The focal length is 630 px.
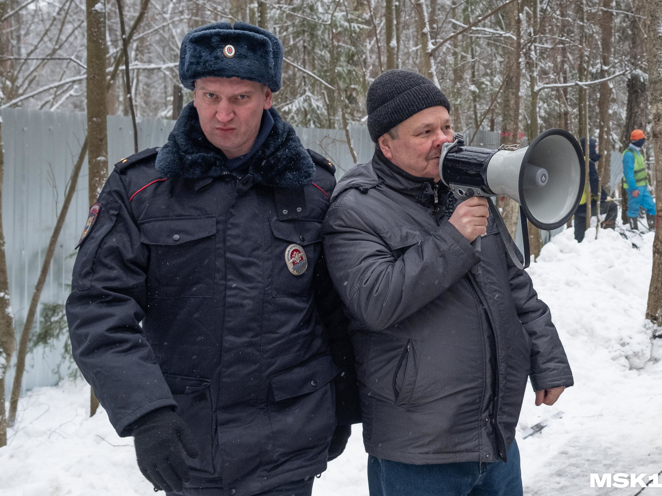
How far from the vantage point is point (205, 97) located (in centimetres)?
198

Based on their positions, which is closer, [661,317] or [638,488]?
[638,488]

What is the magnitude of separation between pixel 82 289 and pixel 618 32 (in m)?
16.2

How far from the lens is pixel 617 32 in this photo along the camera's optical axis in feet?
49.3

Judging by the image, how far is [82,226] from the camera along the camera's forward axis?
5753mm

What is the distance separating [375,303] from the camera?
1.91 metres

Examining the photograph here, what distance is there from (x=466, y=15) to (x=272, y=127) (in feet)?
34.2

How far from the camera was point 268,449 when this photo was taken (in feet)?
6.32

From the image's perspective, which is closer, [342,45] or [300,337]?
[300,337]

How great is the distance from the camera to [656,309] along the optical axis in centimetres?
594

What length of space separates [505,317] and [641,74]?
41.8 feet

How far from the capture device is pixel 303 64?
38.1 feet

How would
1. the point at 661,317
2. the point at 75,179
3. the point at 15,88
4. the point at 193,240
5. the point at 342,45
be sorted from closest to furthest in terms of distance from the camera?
1. the point at 193,240
2. the point at 75,179
3. the point at 661,317
4. the point at 15,88
5. the point at 342,45

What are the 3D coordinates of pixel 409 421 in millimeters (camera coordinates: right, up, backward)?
(256, -566, -2039)

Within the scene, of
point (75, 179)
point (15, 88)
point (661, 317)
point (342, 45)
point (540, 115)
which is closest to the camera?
point (75, 179)

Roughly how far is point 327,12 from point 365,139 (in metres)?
3.43

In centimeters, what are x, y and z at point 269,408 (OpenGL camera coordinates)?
(-19, -50, -196)

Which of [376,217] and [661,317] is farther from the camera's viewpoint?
[661,317]

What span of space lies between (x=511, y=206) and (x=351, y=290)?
6799 millimetres

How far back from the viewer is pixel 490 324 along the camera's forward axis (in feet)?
6.82

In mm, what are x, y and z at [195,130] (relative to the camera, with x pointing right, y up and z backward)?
(-439, 383, -2049)

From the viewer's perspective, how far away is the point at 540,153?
2083 mm

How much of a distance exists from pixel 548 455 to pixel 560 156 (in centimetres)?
275
